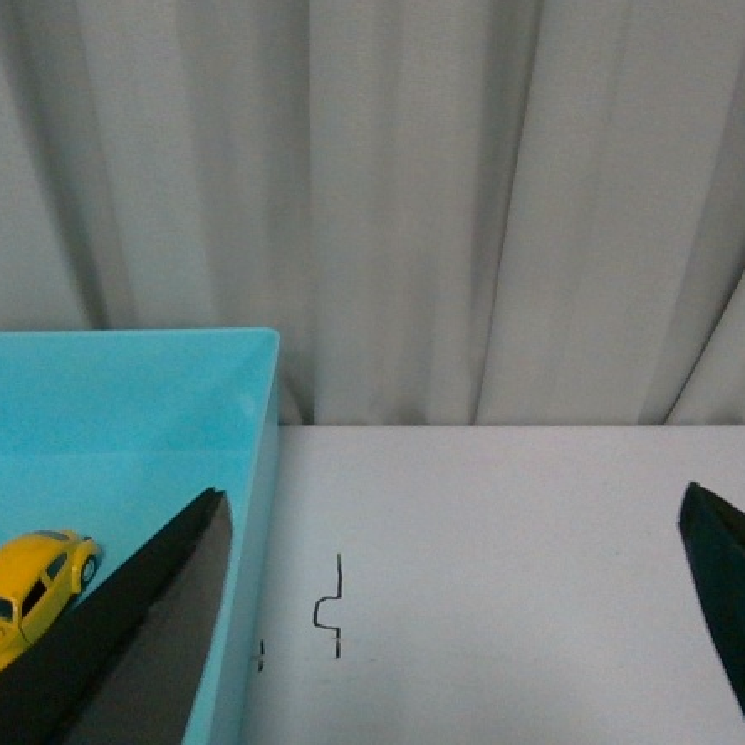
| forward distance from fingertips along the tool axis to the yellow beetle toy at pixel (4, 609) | 14.3 centimetres |
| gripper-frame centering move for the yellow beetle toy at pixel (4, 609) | left by 19.6 centimetres; down by 20.5 centimetres |
